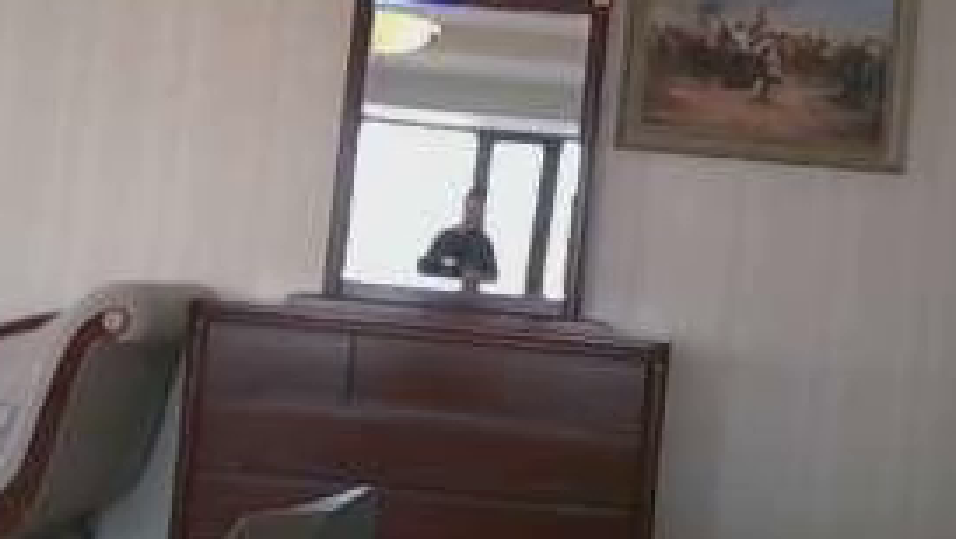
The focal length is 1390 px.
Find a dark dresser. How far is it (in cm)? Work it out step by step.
Position in the image: (499, 428)
Edges: (184, 424), (656, 450)
Size in the image = sqrt((656 - 184)**2 + (450 - 424)**2) = 473 px
Physical size ~ 111.4 cm
Distance from the camera = focal length * physical size / size in the image = 1390 * 111.4 / 473 = 327.4 cm
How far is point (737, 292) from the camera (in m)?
3.737
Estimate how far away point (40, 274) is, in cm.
370.5
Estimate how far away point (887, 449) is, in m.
3.713
